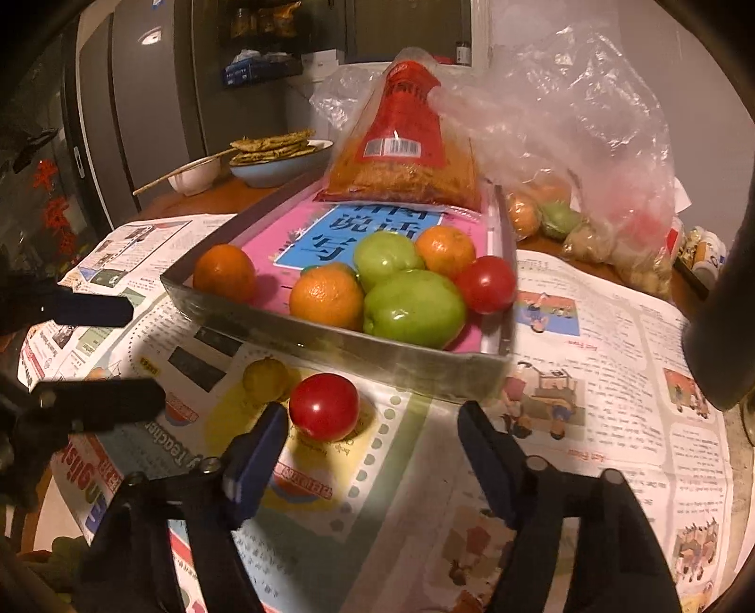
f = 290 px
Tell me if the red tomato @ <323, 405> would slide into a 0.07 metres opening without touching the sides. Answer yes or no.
yes
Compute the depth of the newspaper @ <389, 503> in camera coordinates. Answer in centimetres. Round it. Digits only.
11
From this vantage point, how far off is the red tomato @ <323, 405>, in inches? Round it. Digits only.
5
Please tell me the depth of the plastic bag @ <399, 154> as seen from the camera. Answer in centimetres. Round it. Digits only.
26
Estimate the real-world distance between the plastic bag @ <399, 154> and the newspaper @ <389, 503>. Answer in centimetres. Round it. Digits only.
29
